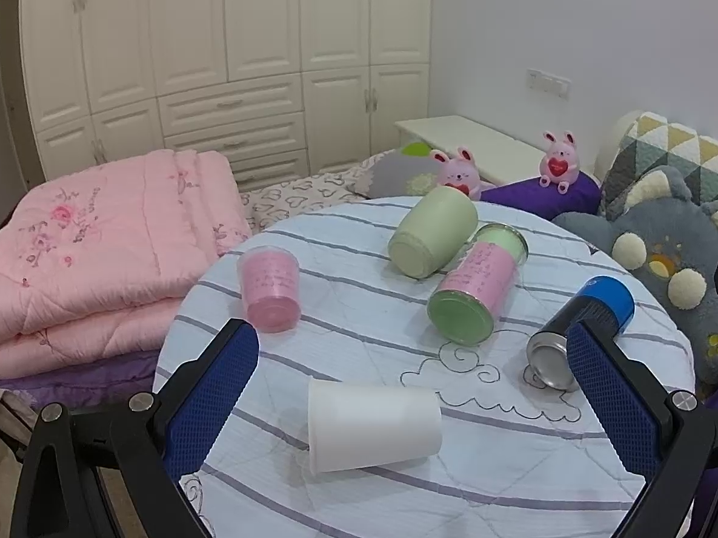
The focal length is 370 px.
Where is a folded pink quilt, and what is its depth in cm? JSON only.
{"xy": [97, 251], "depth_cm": 67.0}
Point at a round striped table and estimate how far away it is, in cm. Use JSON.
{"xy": [480, 511], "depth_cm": 19.3}
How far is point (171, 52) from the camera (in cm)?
143.6
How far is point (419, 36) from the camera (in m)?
2.044
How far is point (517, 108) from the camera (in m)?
1.623
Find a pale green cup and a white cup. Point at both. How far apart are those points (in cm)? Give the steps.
Pale green cup: pixel (433, 238), depth ≈ 41.0 cm
White cup: pixel (372, 427), depth ≈ 20.5 cm
Gap across the image ≈ 11.7 cm
Depth gap = 41.0 - 20.5 = 20.5 cm
Straight-line distance = √(gap across the image² + depth gap²) = √(11.7² + 20.5²) = 23.6 cm
